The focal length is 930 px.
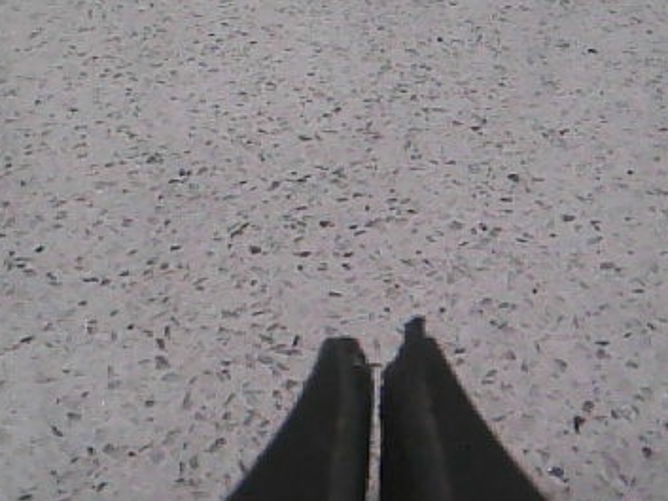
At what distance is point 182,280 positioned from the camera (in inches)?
7.80

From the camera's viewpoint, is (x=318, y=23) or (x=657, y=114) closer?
(x=657, y=114)

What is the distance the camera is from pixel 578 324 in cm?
18.8

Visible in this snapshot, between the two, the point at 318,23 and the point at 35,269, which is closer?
the point at 35,269

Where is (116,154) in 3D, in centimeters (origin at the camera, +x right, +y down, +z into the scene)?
(-5.4, -2.4, 23.2)

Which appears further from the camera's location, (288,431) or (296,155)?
(296,155)

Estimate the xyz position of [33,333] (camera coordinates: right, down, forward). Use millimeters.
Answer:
(-58, 16, 187)

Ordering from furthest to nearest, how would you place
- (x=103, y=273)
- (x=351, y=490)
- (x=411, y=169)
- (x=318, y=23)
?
(x=318, y=23) → (x=411, y=169) → (x=103, y=273) → (x=351, y=490)

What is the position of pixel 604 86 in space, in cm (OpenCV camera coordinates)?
(7.7, -4.6, 25.8)

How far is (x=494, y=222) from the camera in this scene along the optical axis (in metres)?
0.212

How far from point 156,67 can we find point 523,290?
128mm

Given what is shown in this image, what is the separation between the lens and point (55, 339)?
0.611 ft

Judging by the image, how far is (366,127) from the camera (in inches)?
9.51

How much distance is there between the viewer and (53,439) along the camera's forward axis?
16.9 centimetres

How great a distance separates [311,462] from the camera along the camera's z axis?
86 millimetres

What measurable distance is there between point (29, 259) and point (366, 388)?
0.124 m

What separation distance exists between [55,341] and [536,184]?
113 millimetres

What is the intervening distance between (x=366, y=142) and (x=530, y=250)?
0.054 meters

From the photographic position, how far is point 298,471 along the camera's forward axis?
0.084 metres

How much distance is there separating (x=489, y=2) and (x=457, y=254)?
5.00 inches

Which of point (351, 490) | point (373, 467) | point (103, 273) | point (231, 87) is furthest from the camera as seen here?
point (231, 87)

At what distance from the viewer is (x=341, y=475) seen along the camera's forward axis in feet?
0.275

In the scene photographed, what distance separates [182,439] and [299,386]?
0.023 meters
